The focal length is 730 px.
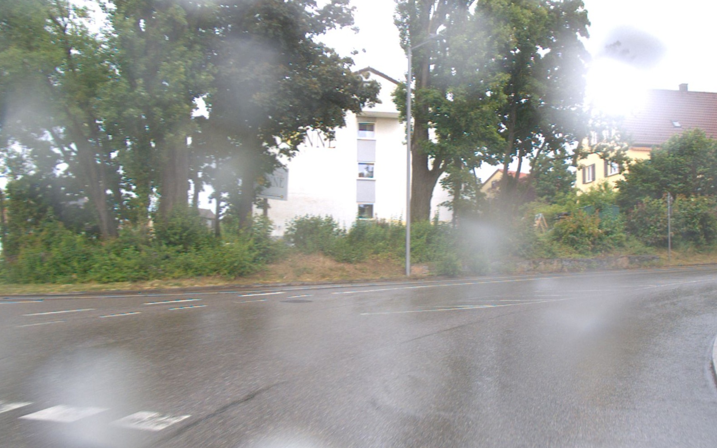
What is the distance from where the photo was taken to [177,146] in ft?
72.8

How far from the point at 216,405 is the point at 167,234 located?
691 inches

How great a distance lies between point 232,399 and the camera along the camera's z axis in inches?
263

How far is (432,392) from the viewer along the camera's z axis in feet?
23.3

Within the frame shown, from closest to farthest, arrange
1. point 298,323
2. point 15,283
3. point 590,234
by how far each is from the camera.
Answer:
point 298,323
point 15,283
point 590,234

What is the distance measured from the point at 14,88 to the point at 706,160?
31519 mm

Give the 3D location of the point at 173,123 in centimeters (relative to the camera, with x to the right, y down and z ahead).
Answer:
(-552, -286, 2214)

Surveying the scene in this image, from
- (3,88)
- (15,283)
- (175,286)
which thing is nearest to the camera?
(175,286)

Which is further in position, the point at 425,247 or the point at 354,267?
the point at 425,247

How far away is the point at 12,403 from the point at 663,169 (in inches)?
1455

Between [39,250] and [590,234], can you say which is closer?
[39,250]

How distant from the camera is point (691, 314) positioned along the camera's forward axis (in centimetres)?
1349

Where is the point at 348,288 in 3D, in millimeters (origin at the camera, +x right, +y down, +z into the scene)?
(-292, 1812, 21492)

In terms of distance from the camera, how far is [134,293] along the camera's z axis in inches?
817

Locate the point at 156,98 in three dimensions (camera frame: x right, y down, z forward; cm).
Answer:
(-609, -360, 2234)

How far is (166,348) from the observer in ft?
31.5

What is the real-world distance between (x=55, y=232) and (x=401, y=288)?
16.0 metres

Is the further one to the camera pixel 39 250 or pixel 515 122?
pixel 515 122

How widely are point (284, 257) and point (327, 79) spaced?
19.4ft

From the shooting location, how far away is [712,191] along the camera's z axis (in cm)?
3647

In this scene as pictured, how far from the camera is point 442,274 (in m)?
27.0

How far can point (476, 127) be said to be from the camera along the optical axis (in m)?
29.4

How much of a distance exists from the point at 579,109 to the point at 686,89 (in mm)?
31209
